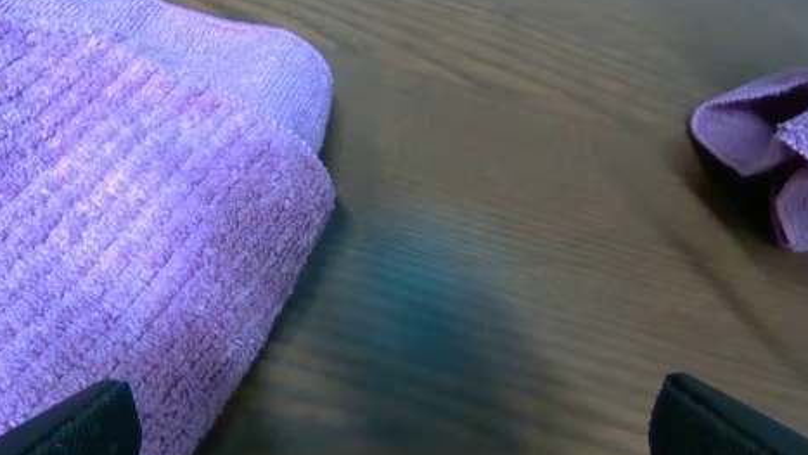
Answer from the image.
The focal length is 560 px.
how far left or right do the fingers have to go to be in line with the purple cloth at <793, 125>
Report lengths in cm.
Answer:
15.6 right
by how far is the purple cloth at <793, 125> above or below the gripper axis in the wrist cam image
Report lengths in cm.
Answer:
0.6 up
Along the tool's pointing axis, how far past the tip is the purple cloth at <793, 125>? Report lengths in cm. Number only.
Answer:
13.3
